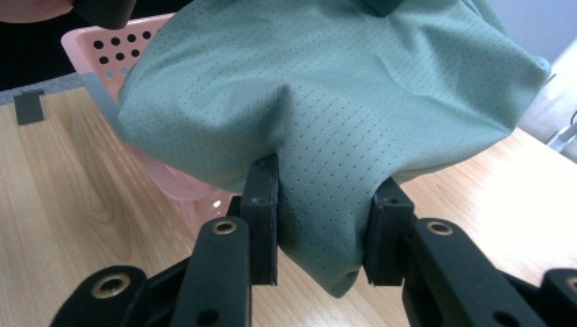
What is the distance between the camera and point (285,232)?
about 3.4 in
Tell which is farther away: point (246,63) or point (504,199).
point (504,199)
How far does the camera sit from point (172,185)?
about 6.7 in
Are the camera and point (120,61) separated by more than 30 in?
no
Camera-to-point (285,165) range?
about 3.4 in
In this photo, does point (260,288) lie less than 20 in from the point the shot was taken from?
yes
